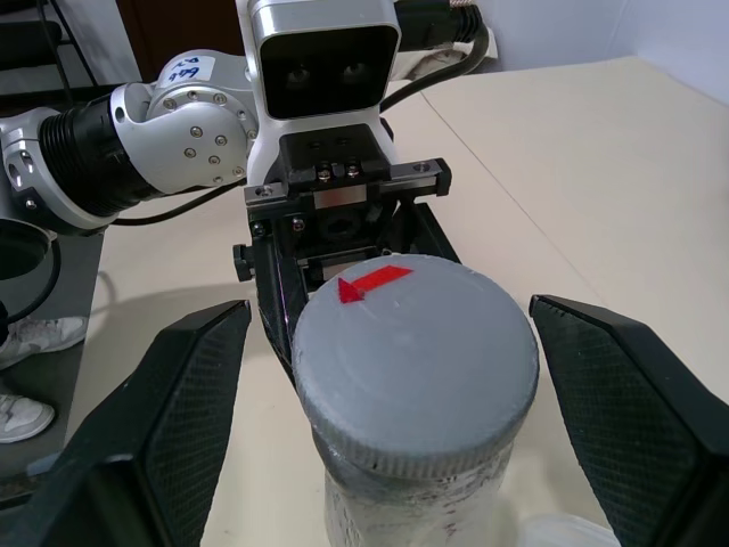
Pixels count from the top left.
The real width of the grey lid @ (416, 375) is roughly 1.8 inches.
The camera is separated from the grey lid @ (416, 375) by 3.2 inches.
